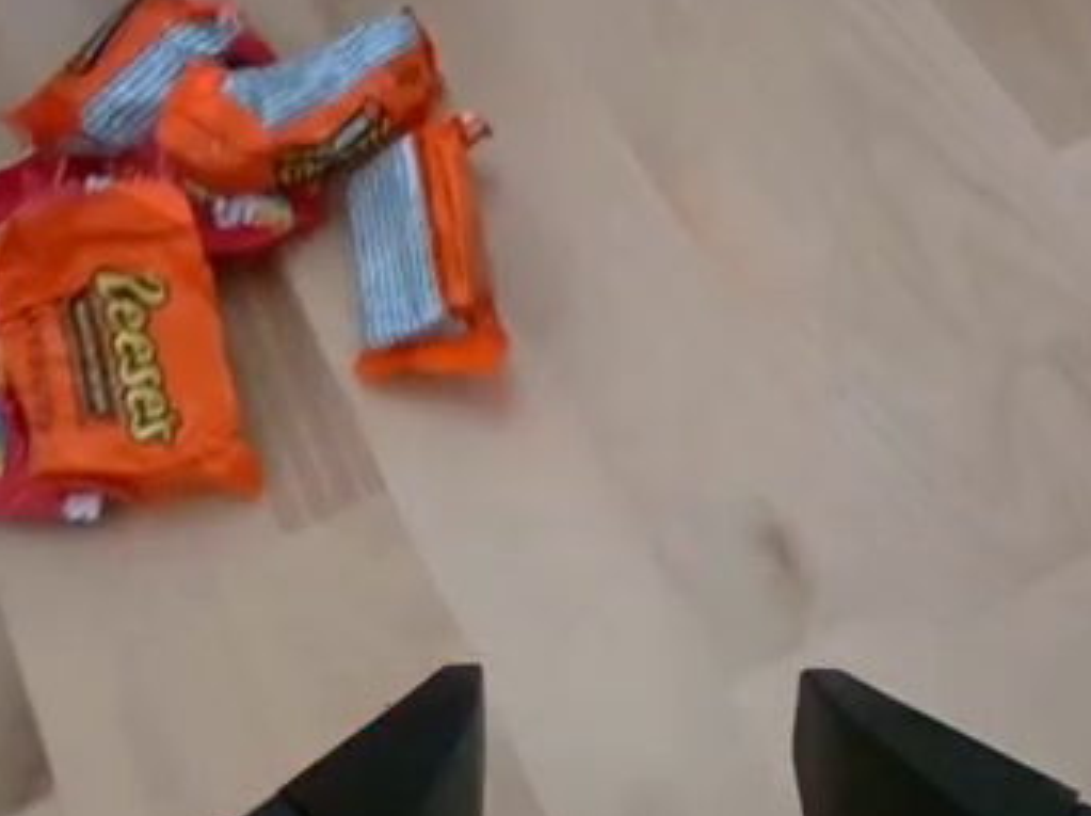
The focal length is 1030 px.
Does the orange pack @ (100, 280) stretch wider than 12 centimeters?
no
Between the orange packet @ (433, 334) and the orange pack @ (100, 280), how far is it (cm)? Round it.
It comes to 8 centimeters.
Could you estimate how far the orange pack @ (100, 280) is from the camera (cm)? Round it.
Approximately 24 centimeters.
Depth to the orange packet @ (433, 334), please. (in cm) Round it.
Looks like 24 centimeters.
